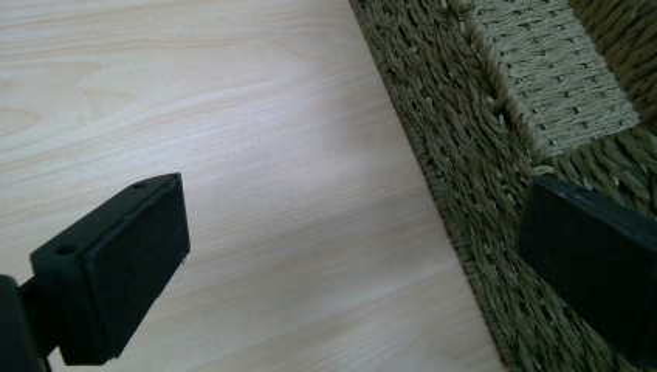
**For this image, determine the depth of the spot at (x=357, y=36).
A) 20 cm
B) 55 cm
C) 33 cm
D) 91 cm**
A

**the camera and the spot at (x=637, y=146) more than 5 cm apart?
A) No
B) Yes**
B

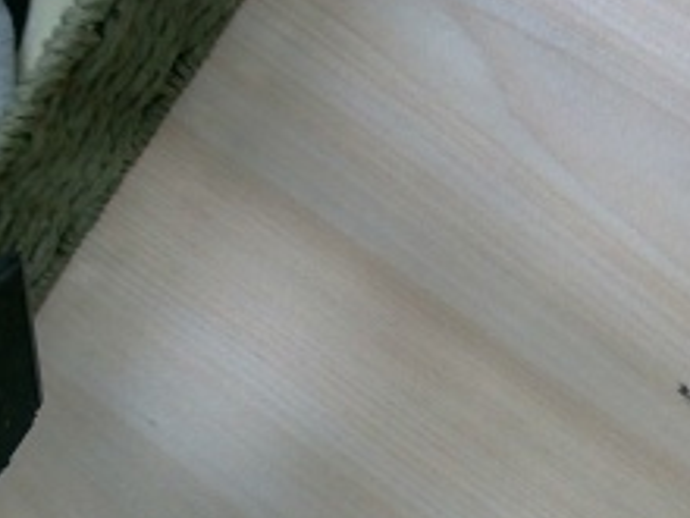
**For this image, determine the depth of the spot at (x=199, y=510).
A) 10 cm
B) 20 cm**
B

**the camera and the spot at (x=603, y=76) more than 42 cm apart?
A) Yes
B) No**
B

